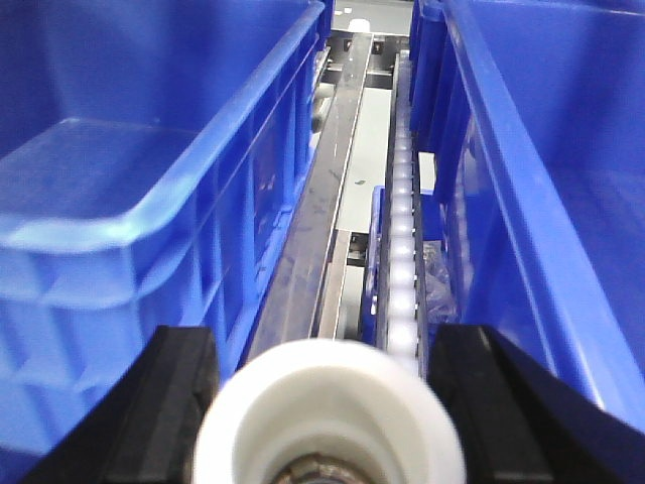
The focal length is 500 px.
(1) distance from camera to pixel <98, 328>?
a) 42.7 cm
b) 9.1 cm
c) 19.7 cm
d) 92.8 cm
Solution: c)
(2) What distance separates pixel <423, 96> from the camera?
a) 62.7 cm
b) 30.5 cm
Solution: a)
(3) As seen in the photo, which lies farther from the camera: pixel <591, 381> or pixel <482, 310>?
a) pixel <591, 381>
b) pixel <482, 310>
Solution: b)
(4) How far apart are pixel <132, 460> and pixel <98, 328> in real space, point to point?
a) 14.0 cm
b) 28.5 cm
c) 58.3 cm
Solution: a)
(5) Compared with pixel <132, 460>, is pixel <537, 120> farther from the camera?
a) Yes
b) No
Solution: a)
